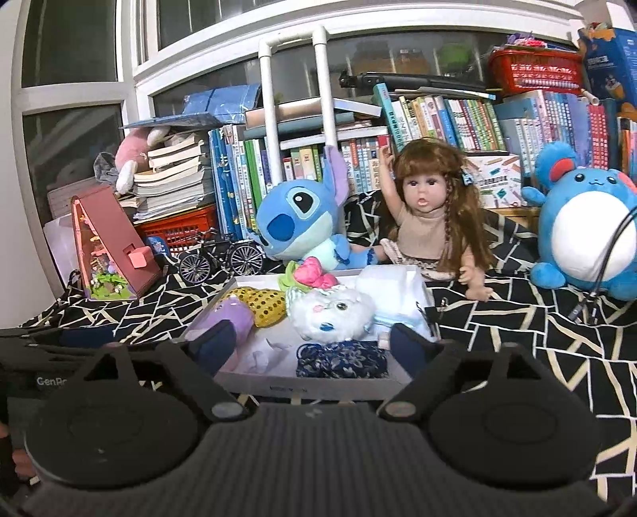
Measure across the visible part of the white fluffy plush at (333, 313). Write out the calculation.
Actual size: about 9.3 cm
Opposite edges: (288, 316), (374, 312)
Size in pixels = sqrt((374 - 288)^2 + (316 - 312)^2) = 86 px
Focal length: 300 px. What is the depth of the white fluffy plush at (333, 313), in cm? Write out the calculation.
Depth = focal length * actual size / size in pixels = 300 * 9.3 / 86 = 32.4 cm
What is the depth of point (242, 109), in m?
0.668
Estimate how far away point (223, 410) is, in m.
0.060
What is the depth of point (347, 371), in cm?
26.4
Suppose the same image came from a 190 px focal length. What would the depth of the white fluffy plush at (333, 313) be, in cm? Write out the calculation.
Depth = focal length * actual size / size in pixels = 190 * 9.3 / 86 = 20.5 cm
